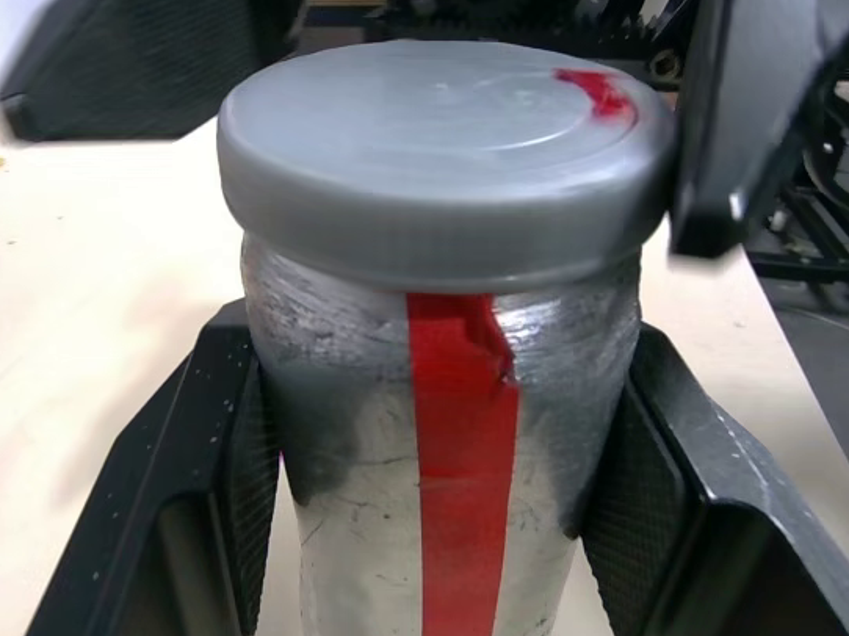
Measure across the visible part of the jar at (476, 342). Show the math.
Physical span: about 4.1 cm
Edges: (254, 342), (635, 342)
Span in the image = 635 - 254 = 381 px
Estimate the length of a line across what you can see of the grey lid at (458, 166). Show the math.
Physical span: about 4.3 cm
Edges: (220, 162), (670, 171)
Span in the image = sqrt((670 - 220)^2 + (171 - 162)^2) = 450 px
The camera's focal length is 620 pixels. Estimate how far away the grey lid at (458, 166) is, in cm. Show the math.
Distance from the camera = focal length * physical span / span in the image = 620 * 4.3 / 450 = 5.9 cm
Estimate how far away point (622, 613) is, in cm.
6.8
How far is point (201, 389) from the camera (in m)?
0.07
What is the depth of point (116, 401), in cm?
28.1
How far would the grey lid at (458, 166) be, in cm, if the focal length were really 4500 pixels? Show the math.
Distance from the camera = focal length * physical span / span in the image = 4500 * 4.3 / 450 = 43.0 cm
